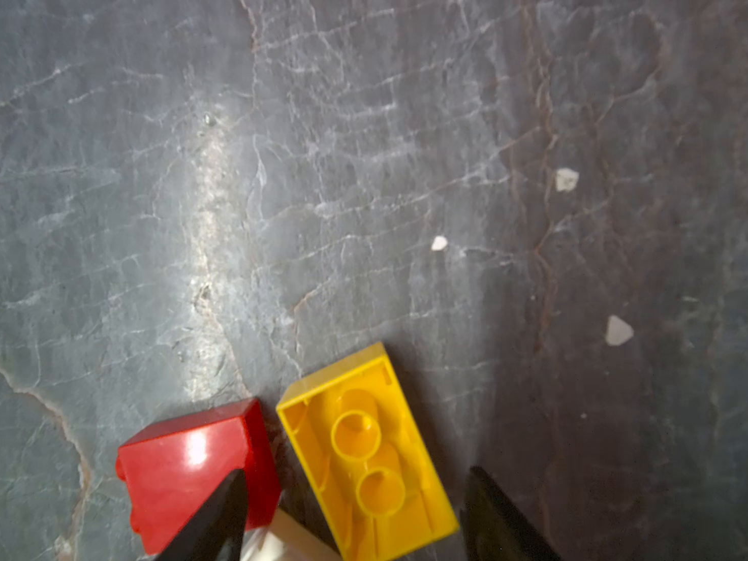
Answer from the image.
<question>If you widened the canvas to add room next to the red brick at (184, 475) on the side away from the oblong yellow brick at (366, 459), which edge would you extend, left or right?</question>
<answer>Left</answer>
<question>Is the x-value of the oblong yellow brick at (366, 459) larger than that of the red brick at (184, 475) in the image?</question>
<answer>Yes</answer>
